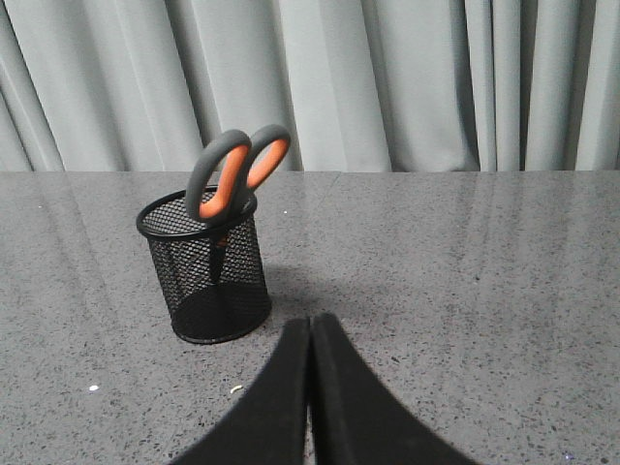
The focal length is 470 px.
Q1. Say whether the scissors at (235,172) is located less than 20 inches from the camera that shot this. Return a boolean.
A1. True

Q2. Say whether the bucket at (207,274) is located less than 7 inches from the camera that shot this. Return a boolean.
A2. False

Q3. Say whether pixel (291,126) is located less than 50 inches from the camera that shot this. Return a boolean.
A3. True

